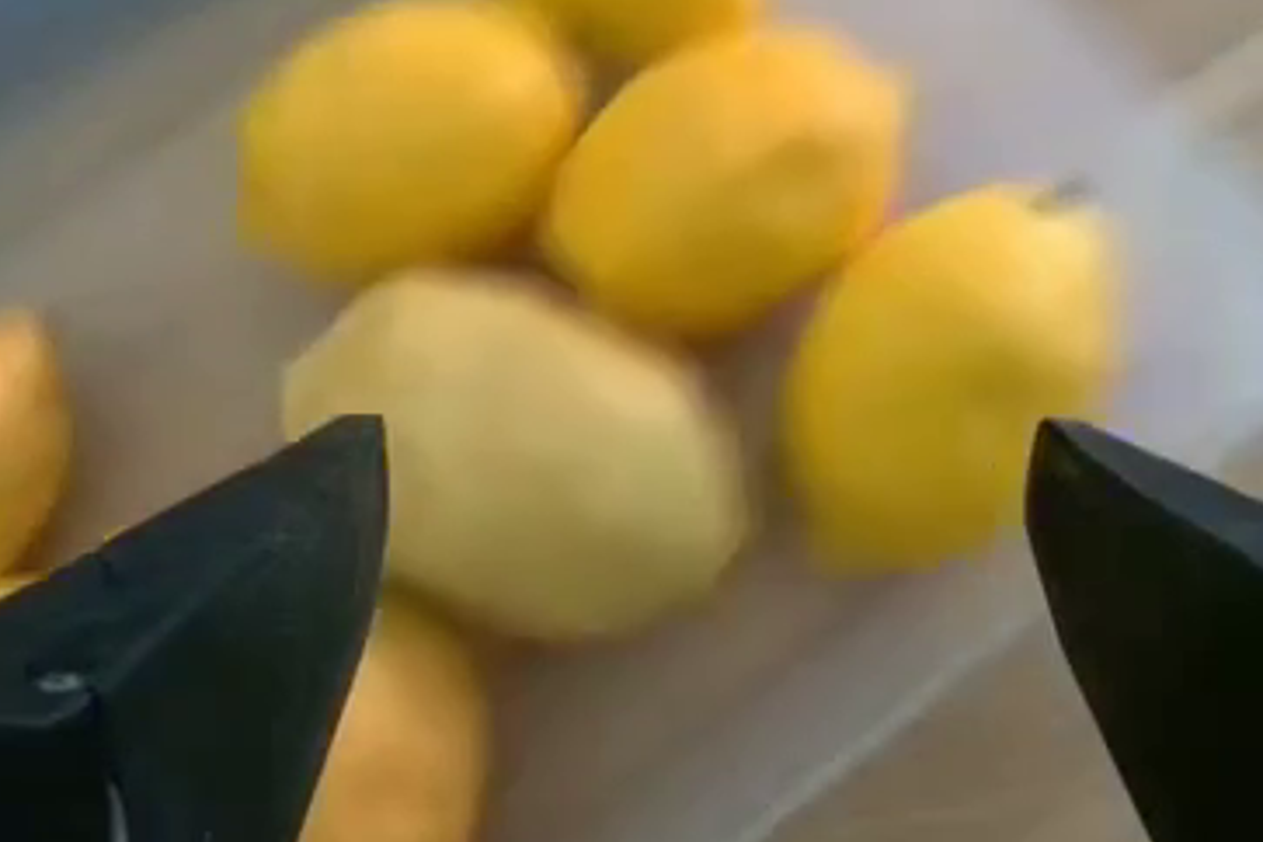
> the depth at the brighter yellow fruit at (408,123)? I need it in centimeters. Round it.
approx. 20cm
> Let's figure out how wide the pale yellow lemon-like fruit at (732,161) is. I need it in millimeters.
approx. 62mm
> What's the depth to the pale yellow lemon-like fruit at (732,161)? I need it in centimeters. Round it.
approx. 18cm
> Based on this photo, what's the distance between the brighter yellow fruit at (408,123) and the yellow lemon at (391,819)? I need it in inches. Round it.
approx. 4in
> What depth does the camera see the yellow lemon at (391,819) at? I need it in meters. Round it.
approx. 0.17m
